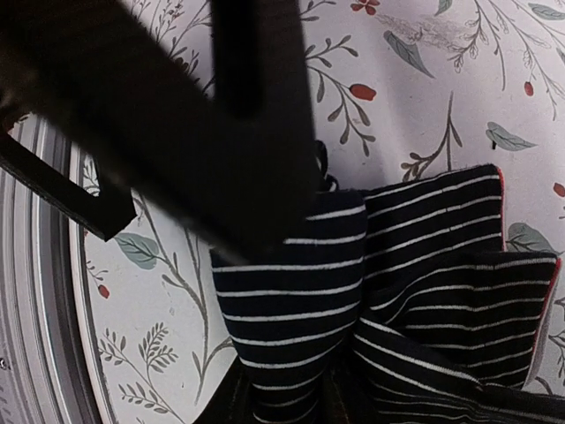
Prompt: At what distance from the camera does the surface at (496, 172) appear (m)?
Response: Estimated at 0.084 m.

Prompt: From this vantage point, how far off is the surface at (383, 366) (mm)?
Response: Roughly 71 mm from the viewpoint.

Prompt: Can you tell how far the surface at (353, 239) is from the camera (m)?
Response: Somewhere near 0.070 m.

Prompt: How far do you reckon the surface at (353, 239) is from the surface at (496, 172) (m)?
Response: About 0.061 m.

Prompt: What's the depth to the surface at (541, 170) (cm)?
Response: The depth is 9.7 cm.

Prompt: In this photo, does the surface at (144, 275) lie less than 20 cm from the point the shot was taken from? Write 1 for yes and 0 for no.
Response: 1

